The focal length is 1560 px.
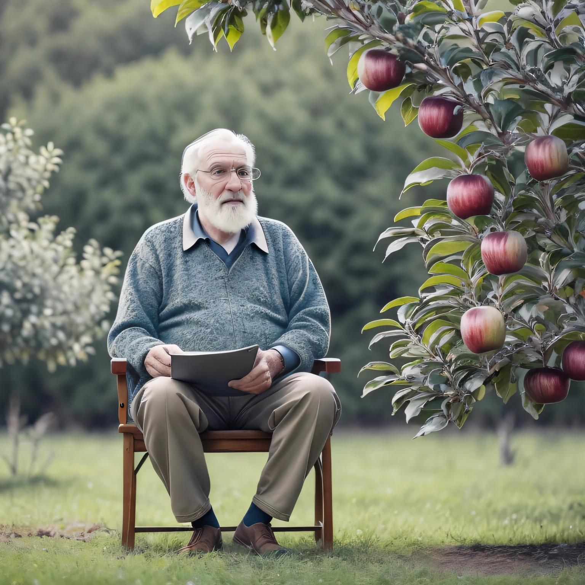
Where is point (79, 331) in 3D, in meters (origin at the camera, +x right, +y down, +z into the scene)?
(-1.31, 0.24, 9.58)

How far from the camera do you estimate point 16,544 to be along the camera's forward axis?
15.7ft

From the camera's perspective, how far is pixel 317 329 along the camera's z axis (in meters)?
4.96

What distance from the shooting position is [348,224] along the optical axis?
1580 cm

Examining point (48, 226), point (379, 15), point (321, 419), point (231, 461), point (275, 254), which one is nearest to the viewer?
point (379, 15)

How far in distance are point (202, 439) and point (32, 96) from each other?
1369 centimetres

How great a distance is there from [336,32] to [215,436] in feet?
4.15

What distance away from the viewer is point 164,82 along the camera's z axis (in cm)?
1639

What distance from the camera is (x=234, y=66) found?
17.4 meters

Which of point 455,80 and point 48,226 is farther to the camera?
point 48,226

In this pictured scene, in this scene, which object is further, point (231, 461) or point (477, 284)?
point (231, 461)

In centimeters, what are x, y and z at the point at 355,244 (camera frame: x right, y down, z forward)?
(64, -49, 1600)

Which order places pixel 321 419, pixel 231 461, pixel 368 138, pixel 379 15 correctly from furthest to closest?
pixel 368 138, pixel 231 461, pixel 321 419, pixel 379 15

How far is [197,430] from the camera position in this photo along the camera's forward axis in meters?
4.45

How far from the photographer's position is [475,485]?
32.0 ft

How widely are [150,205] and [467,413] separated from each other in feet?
38.3

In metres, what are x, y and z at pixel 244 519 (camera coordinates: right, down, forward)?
(-0.14, 0.66, 4.54)

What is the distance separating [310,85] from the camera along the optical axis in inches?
655

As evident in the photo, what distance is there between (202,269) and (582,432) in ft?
39.8

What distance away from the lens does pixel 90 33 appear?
18.0 meters

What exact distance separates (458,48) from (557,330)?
832mm

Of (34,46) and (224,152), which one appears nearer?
(224,152)

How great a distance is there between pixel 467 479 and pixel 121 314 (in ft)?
19.7
